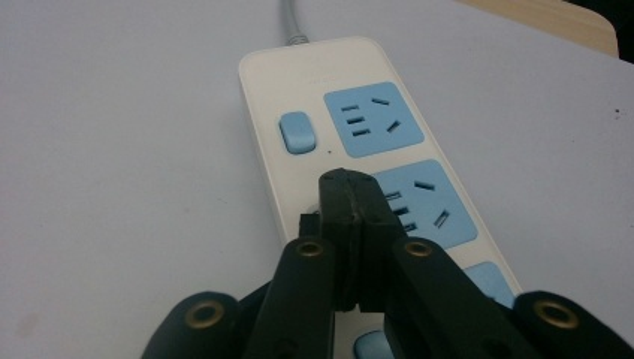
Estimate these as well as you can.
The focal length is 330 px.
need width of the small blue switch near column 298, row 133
approximately 0.5in

